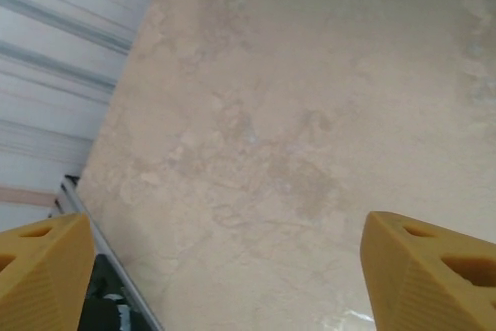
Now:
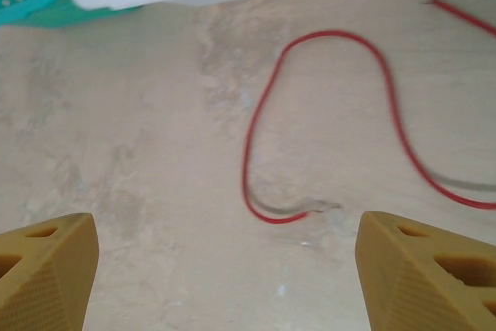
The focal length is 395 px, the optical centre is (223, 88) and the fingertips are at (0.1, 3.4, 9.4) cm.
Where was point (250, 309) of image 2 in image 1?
out of view
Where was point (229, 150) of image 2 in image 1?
[493, 165]
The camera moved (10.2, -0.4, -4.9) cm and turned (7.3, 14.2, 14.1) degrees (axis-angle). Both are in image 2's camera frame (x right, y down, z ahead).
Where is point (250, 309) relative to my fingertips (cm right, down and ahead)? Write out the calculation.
In image 1: out of view, so can't triangulate
Depth by eye ≈ 26.3 cm
Right of the camera ≈ 1.8 cm
Down from the camera ≈ 14.9 cm
From the fingertips = (right, down, depth) - fingertips = (1.8, 14.9, 26.3) - (0.1, 3.4, 9.4) = (1.7, 11.5, 16.9) cm
Between the fingers? no
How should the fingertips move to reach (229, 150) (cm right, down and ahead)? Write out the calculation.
In image 1: (493, 165)
Lens distortion: small
With the camera's turn undone = (493, 165) rotated by (-7.3, -14.2, -14.1) degrees = (387, 155)
Disparity in x = 387 - 229 = 158 px
Pixels from centre = 387 - 223 = 164 px
Depth = (focal length * move right - pixels from centre * move ahead) / disparity = (395 * 10.2 - 164 * (-4.9)) / 158 = (4029 - (-803.6)) / 158 = 4832.6 / 158 = 30.6 cm
Right of the camera = (x - centre x) * depth / focal length = (229 - 223) * 30.6 / 395 = 0.5 cm
Down from the camera = (y - centre y) * depth / focal length = (150 - 88) * 30.6 / 395 = 4.8 cm
From the fingertips = (right, down, depth) - fingertips = (0.5, 4.8, 30.6) - (0.1, 3.4, 9.4) = (0.4, 1.4, 21.2) cm
Between the fingers? no
